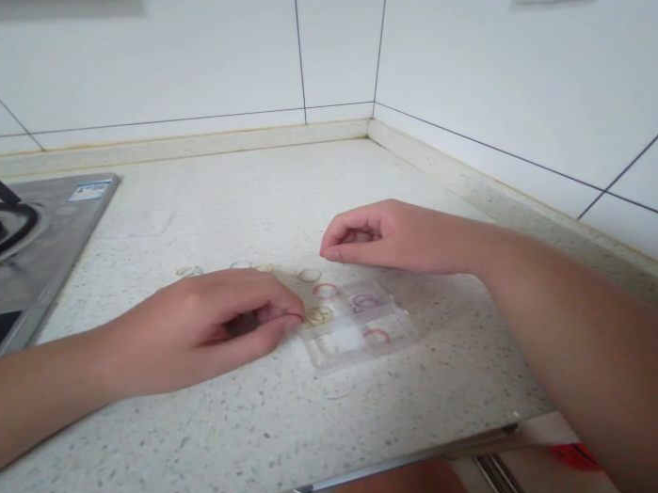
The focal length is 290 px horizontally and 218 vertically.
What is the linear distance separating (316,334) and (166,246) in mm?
210

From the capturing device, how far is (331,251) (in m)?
0.236

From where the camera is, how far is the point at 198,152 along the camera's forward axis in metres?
0.514

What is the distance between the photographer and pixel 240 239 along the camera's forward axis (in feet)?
1.052

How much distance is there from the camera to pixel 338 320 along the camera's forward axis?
23.2 centimetres

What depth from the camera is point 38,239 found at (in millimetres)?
315

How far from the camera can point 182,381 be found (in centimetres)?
16.4

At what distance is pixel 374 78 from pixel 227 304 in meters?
0.581

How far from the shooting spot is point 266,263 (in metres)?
0.287

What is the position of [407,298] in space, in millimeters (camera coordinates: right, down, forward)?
(65, 57, 250)

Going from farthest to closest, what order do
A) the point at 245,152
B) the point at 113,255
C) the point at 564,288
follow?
the point at 245,152 > the point at 113,255 > the point at 564,288

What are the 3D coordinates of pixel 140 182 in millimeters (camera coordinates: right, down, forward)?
(-298, -134, 445)

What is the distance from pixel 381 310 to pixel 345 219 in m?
0.101

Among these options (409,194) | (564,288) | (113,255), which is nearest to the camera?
(564,288)

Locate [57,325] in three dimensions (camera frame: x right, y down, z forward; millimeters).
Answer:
(-223, 86, 234)

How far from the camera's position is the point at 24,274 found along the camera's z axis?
10.88 inches

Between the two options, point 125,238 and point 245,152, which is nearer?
point 125,238

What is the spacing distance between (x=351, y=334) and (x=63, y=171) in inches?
23.53

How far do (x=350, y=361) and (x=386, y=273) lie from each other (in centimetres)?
10.4

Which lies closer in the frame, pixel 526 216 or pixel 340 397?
pixel 340 397

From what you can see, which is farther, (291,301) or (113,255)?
(113,255)

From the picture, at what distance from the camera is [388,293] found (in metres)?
0.254

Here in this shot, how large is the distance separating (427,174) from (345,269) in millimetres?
253
